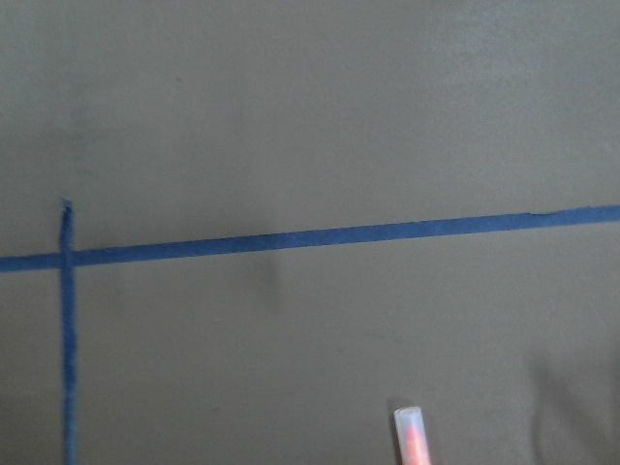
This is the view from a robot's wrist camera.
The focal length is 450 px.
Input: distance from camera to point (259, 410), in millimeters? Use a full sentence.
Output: Point (259, 410) appears at a camera distance of 277 mm.
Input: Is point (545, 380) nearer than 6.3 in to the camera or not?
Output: no
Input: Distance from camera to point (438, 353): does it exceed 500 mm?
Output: no
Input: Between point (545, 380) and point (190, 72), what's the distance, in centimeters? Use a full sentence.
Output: From point (545, 380) to point (190, 72) it is 29.7 cm.
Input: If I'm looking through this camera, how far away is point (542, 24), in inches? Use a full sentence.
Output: The z-distance from the camera to point (542, 24) is 11.5 in.
